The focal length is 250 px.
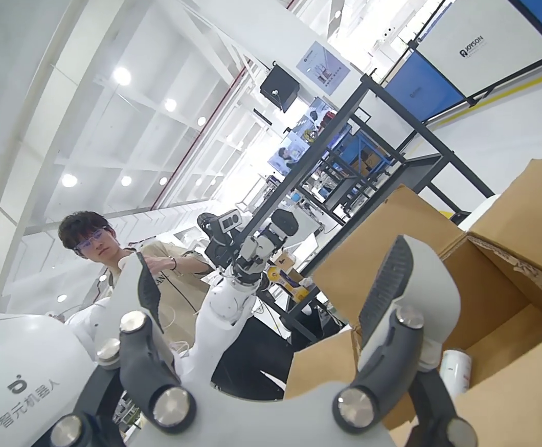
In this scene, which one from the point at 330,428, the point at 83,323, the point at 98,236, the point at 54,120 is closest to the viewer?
the point at 330,428

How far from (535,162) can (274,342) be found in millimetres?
1116

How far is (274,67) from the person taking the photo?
141.83 inches

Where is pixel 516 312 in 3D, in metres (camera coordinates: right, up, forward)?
(0.361, -0.133, 0.333)

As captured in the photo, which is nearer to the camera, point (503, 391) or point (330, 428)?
point (330, 428)

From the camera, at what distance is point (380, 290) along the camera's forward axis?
8.8 cm

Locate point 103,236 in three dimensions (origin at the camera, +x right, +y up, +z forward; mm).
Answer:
(-753, -69, 1105)

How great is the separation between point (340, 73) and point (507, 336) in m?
3.808

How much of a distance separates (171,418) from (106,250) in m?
1.271

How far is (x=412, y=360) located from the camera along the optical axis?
0.063 m

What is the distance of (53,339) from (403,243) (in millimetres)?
504

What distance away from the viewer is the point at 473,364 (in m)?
0.345

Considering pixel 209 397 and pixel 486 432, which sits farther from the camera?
pixel 486 432

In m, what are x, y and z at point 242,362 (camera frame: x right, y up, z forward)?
(-0.132, -0.631, 1.076)

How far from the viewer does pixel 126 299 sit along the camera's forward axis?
0.300ft

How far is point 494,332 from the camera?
0.350 metres

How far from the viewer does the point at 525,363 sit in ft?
0.586

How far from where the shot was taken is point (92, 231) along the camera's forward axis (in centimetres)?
108.9

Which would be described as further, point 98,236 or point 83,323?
point 98,236

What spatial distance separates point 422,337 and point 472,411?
0.688 feet

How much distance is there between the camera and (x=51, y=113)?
3302 millimetres

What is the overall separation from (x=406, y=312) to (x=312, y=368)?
0.360m

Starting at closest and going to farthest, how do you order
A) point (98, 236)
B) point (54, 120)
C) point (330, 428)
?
point (330, 428)
point (98, 236)
point (54, 120)
